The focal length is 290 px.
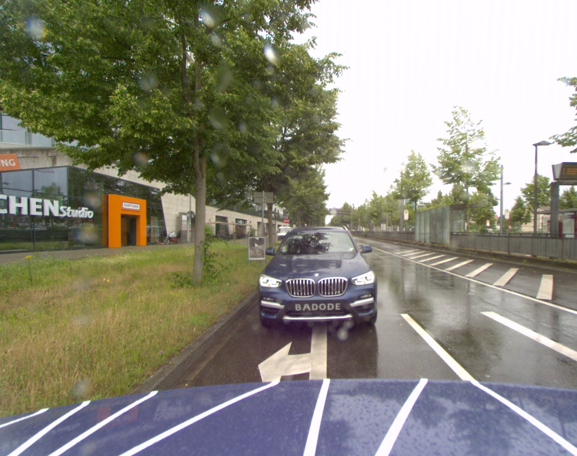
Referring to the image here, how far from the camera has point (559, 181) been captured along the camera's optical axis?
9071 mm

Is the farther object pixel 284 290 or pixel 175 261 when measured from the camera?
pixel 175 261

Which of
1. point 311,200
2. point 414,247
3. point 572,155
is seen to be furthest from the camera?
point 311,200

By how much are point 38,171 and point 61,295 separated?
51.0 ft

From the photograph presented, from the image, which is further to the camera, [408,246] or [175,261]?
[408,246]

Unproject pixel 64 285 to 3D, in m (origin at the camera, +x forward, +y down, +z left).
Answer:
(7.94, 1.43, 5.42)

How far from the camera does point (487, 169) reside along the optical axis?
1451 cm

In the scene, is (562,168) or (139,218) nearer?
(562,168)

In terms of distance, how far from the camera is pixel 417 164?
82.0 ft

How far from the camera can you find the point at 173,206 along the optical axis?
107 ft

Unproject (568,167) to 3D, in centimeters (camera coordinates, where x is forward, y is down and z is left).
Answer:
(880, -211, -979)

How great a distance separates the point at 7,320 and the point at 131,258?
665cm

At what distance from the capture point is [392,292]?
7328 mm

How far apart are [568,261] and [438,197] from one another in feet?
237

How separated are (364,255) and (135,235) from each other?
2559 centimetres

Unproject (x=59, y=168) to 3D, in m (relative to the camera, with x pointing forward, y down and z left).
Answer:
(19.71, -3.56, 13.59)

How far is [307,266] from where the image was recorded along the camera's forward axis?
4.80 m

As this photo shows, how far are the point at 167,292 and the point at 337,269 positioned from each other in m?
4.35

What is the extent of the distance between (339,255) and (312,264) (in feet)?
4.62

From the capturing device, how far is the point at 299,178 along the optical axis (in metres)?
16.5

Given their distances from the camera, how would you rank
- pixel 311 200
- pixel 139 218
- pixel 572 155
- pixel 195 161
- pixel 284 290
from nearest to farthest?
1. pixel 284 290
2. pixel 195 161
3. pixel 572 155
4. pixel 139 218
5. pixel 311 200

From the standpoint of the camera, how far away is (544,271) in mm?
8689

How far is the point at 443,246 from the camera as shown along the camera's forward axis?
1825cm
